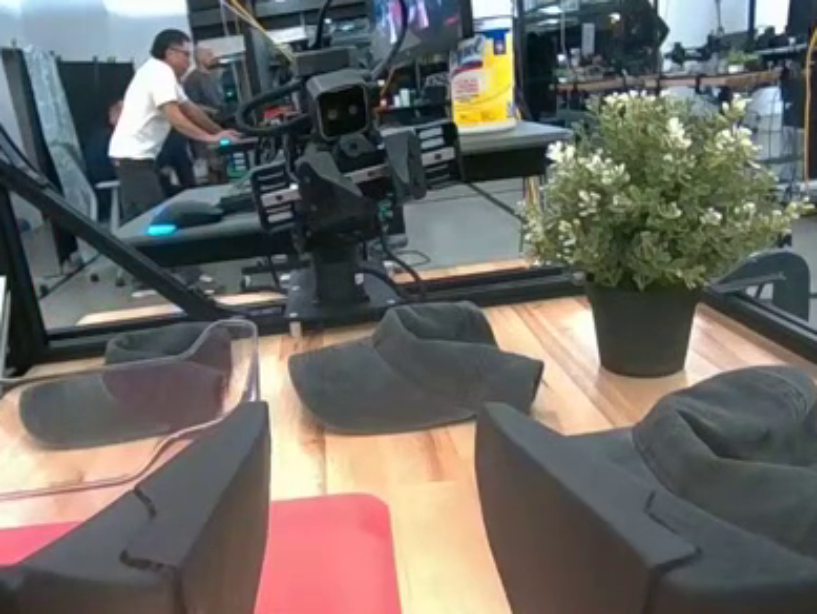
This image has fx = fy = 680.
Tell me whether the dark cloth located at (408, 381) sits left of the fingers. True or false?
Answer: false
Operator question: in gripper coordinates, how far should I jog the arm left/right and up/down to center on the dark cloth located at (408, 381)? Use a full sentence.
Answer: In the gripper frame, pointing the fingers straight at the dark cloth located at (408, 381) calls for a shift of 6.1 centimeters right and 18.4 centimeters down.
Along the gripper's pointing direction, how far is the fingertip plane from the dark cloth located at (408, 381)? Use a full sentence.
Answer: To be level with the dark cloth located at (408, 381), the gripper must still advance 39.2 centimeters.
